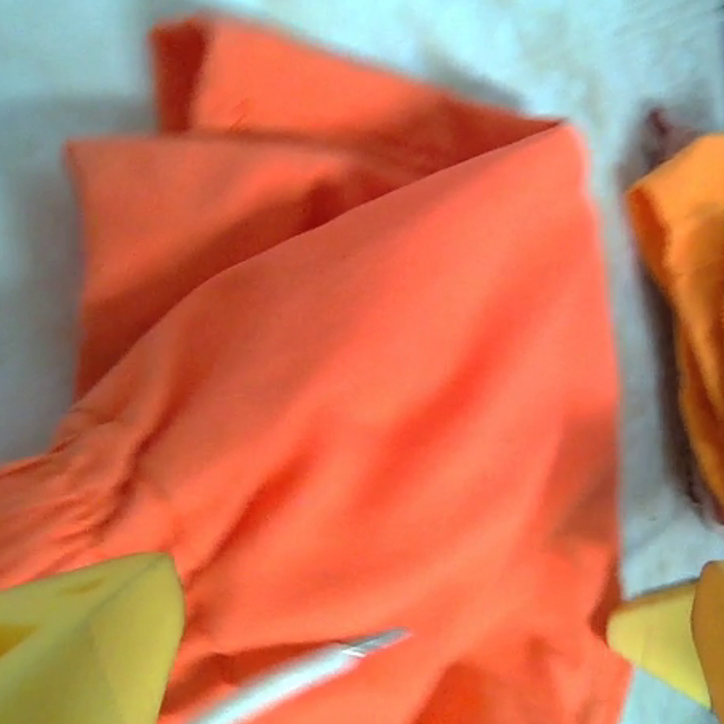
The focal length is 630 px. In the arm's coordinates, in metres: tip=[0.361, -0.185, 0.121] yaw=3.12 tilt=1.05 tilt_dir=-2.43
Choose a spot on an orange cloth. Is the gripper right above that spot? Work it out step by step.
Orange cloth: pixel (345, 406)
Where the gripper would land: (189, 549)
Offset right in the picture ≈ 0.034 m
Offset up in the picture ≈ 0.033 m
Picture right, in the arm's axes = (cos(yaw), sin(yaw)) = (cos(3.12), sin(3.12)) = (-1.000, 0.022)
Picture up, in the arm's axes = (-sin(yaw), cos(yaw)) = (-0.022, -1.000)
Move = offset right * picture right + offset up * picture up = 0.034 * (-1.000, 0.022) + 0.033 * (-0.022, -1.000) = (-0.035, -0.032) m
Goal = tip + move = (0.361, -0.185) + (-0.035, -0.032) = (0.326, -0.217) m
Length of the move = sqrt((-0.035)^2 + (-0.032)^2) = 0.047 m
Lined up (within 0.02 m)? 0.047 >= 0.02, so no
